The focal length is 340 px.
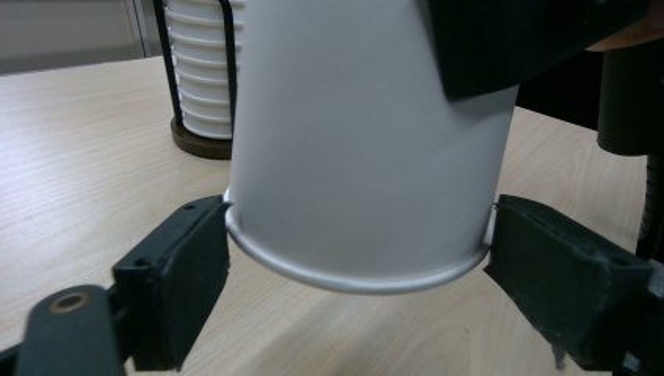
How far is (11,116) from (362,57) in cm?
39.8

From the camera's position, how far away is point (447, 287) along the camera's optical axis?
196 mm

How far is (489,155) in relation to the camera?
81mm

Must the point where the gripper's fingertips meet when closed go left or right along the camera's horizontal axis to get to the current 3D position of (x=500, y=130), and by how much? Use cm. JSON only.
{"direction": "right", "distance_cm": 3.1}

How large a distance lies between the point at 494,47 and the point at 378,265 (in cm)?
6.1

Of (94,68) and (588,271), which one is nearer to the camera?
(588,271)

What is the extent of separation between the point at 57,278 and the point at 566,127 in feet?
1.65

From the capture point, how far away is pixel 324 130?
2.84 inches

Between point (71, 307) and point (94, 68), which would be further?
point (94, 68)

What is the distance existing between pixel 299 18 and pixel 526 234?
71 mm

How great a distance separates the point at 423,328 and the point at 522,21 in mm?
147

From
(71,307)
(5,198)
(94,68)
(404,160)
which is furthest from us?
(94,68)

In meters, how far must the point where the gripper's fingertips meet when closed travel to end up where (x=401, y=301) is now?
0.09

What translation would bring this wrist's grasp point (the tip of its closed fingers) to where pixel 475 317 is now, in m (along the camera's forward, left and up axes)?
(0.068, -0.067, -0.062)

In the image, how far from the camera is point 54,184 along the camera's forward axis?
9.46 inches

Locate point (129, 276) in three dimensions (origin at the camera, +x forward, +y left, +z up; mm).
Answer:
(61, 37, -16)

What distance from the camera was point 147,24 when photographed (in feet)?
4.91

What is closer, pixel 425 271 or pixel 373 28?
pixel 373 28

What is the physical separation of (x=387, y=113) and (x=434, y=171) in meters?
0.02

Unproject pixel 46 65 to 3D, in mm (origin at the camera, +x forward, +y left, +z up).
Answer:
(1325, 1124, 485)

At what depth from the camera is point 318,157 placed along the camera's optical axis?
80 mm

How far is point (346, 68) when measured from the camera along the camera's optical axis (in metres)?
0.07

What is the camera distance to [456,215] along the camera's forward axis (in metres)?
0.08

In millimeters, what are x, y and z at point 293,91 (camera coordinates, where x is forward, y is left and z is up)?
(72, 8, 20)

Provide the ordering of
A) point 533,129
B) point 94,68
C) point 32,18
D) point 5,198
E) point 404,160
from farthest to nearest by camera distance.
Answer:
point 32,18 → point 94,68 → point 533,129 → point 5,198 → point 404,160

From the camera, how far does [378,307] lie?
0.593ft

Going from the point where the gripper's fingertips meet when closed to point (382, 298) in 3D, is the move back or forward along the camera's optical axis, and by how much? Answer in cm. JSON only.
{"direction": "forward", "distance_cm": 7.2}
